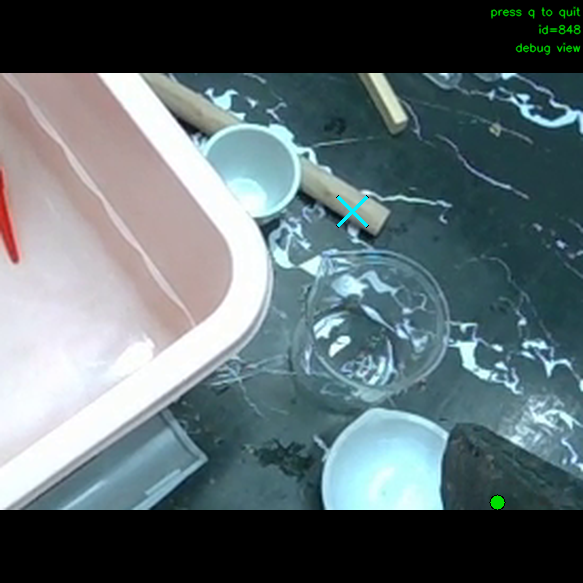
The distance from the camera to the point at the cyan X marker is 441 millimetres.
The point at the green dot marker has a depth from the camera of 127 millimetres.
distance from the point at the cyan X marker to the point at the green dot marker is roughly 321 millimetres
